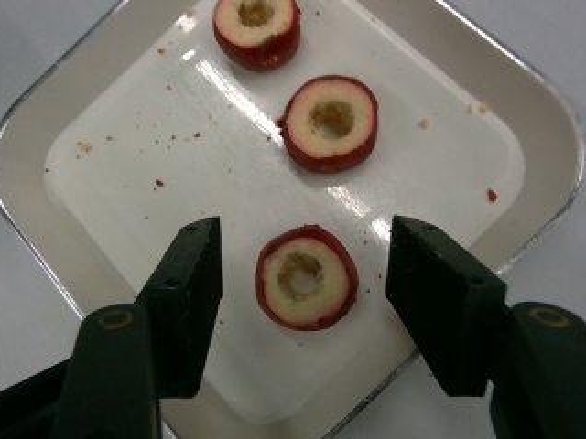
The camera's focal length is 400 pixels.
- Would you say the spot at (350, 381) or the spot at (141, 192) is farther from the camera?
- the spot at (141, 192)
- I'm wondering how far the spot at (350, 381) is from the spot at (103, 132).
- about 0.124 meters
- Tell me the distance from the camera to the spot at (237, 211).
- about 0.138 meters
